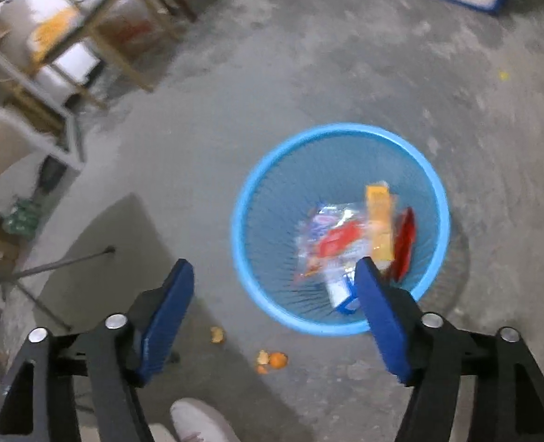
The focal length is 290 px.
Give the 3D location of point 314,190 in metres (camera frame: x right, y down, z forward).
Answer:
(0.062, -0.044, 0.420)

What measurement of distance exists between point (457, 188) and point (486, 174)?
2.84 inches

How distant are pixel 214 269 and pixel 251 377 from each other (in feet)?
0.76

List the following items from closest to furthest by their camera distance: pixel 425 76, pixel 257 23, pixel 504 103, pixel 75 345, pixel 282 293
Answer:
1. pixel 75 345
2. pixel 282 293
3. pixel 504 103
4. pixel 425 76
5. pixel 257 23

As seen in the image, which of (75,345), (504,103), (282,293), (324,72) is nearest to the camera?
(75,345)

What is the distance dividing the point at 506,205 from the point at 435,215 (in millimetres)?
277

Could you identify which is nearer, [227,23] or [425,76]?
[425,76]

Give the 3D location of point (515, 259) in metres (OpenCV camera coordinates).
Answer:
(0.414, 0.079, 0.357)

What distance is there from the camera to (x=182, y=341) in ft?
1.79

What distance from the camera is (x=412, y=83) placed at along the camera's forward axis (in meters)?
0.54

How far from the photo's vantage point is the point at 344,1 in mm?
710

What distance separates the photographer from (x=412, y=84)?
0.53 m

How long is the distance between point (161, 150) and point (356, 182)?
0.60 m

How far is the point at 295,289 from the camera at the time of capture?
35.4cm

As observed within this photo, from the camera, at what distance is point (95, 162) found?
3.068 ft

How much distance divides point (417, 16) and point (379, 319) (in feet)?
2.85

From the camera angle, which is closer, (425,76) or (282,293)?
(282,293)

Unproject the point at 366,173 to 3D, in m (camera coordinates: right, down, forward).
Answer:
(0.130, -0.064, 0.377)

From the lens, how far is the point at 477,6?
50.0 cm

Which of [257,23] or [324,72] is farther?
[257,23]

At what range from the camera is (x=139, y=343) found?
0.248ft

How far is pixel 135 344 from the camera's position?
0.246ft

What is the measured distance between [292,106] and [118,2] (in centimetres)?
76.1
